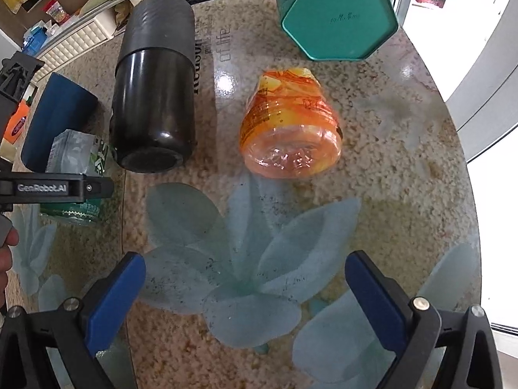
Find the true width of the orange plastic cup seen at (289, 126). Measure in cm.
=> Roughly 5.7 cm
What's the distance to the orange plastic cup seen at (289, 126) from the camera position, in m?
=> Roughly 0.120 m
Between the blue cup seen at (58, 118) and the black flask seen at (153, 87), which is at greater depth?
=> The blue cup
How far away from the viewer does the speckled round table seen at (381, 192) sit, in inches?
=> Roughly 6.4 in
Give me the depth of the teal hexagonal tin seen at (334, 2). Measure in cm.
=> Roughly 13.4 cm
